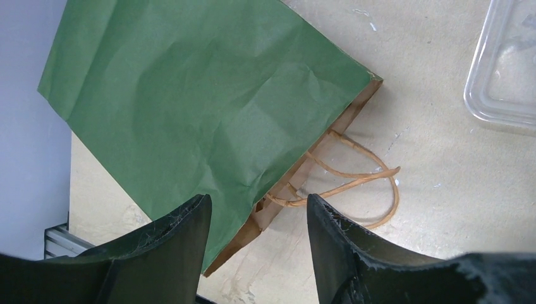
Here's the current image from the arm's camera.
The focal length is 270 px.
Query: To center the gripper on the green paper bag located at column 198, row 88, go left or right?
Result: left
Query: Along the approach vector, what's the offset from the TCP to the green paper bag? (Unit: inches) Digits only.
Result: 3.6
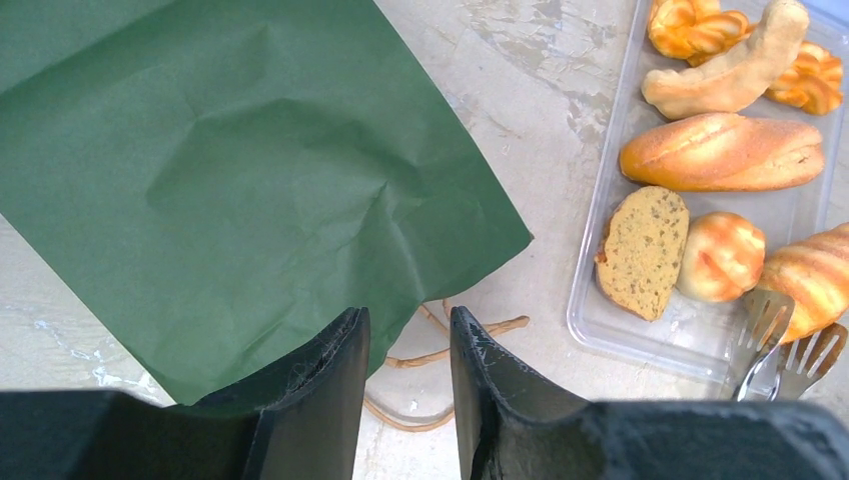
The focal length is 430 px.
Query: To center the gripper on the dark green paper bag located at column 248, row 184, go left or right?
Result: left
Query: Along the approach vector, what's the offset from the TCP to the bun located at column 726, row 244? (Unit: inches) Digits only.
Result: 6.1
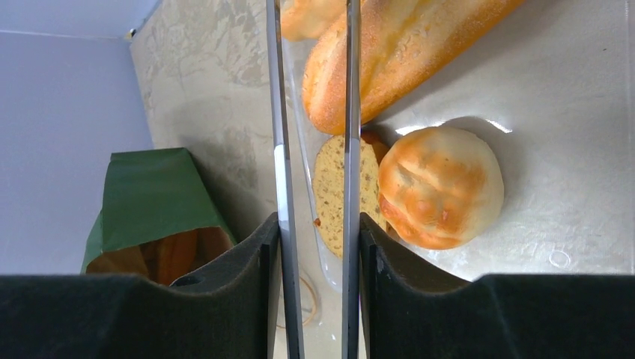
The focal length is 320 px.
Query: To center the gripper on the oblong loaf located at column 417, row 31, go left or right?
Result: right
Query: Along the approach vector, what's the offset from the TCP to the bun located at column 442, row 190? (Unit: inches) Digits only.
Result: 1.1
